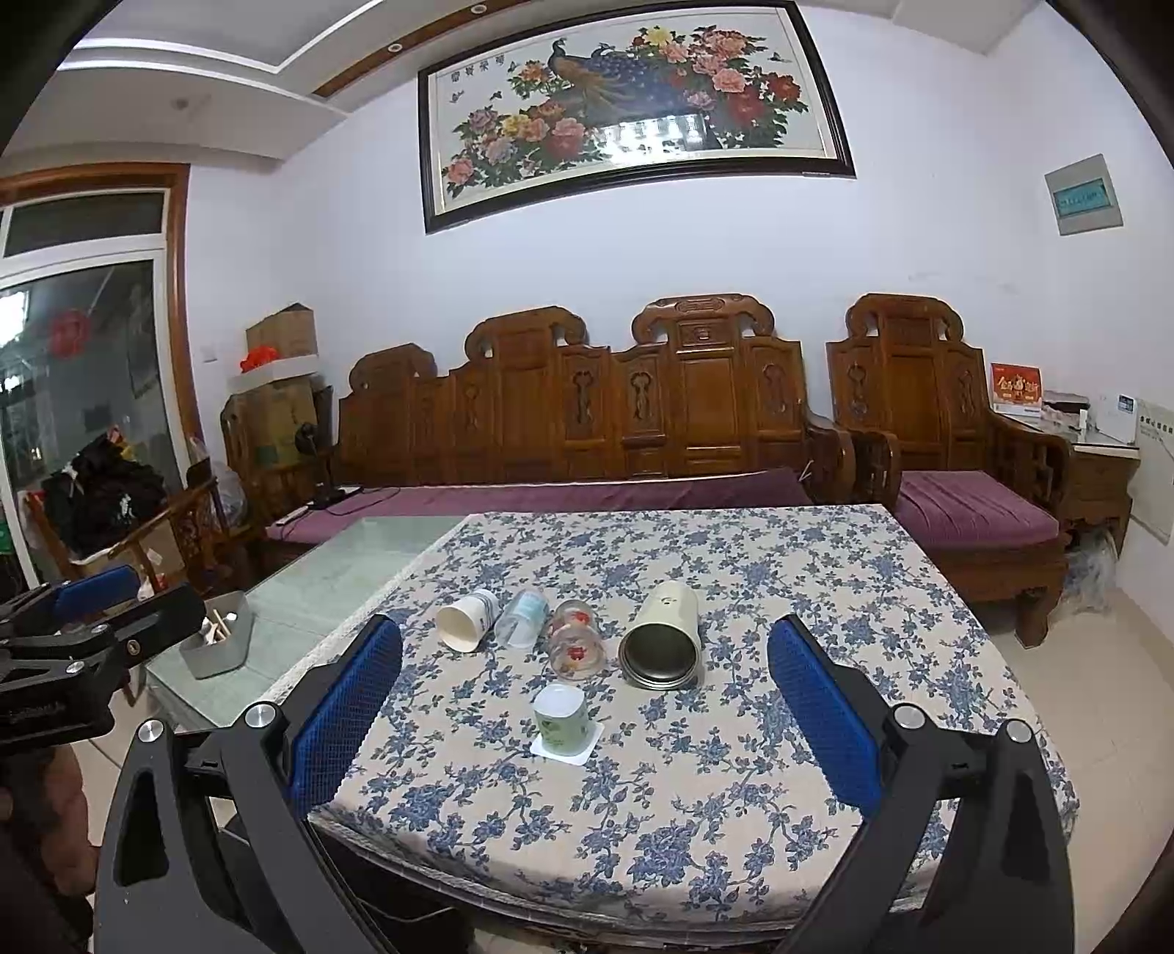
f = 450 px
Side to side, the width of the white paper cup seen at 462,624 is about 0.063 m.
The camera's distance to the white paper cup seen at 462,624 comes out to 0.579 m.
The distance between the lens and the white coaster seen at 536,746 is 0.415 m.
